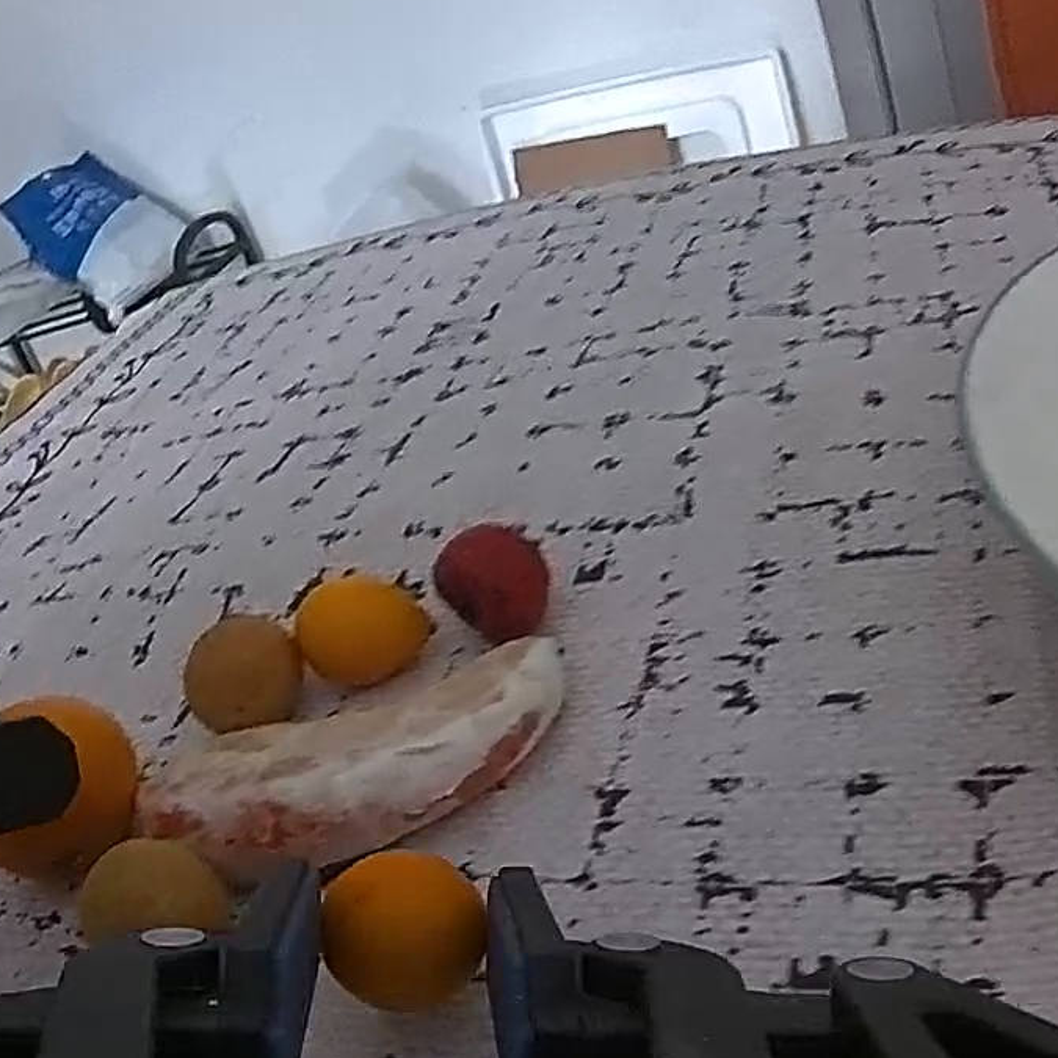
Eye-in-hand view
### Would a stick that only spans the distance from the camera to the small dark red fruit at (486, 574) be long enough to touch the small orange fruit at (408, 920) from the camera?
Yes

### Would the small orange fruit at (408, 920) need a longer hook than the small dark red fruit at (486, 574) to pull it in to the camera?
No

### Suppose the image is a map with north at the top. Is the small dark red fruit at (486, 574) north of the small orange fruit at (408, 920)?
Yes

